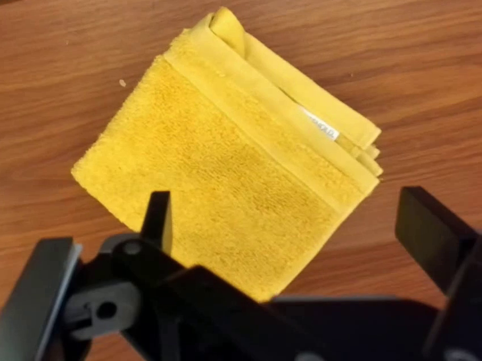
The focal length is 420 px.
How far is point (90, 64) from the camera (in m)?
0.314
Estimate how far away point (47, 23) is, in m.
0.308
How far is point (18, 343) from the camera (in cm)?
8.1
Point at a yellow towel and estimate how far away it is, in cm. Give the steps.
Location: (227, 124)
Endpoints: (137, 86), (328, 236)
Size in the image = sqrt((328 - 137)^2 + (236 - 86)^2) = 243 px
Real size: about 17.0 cm
Depth = focal length * real size / size in the image = 420 * 17.0 / 243 = 29.4 cm
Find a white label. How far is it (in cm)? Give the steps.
Location: (325, 128)
Endpoints: (306, 109), (336, 137)
Size in the image = sqrt((336 - 306)^2 + (137 - 109)^2) = 41 px
Real size: about 2.9 cm
Depth = focal length * real size / size in the image = 420 * 2.9 / 41 = 29.7 cm
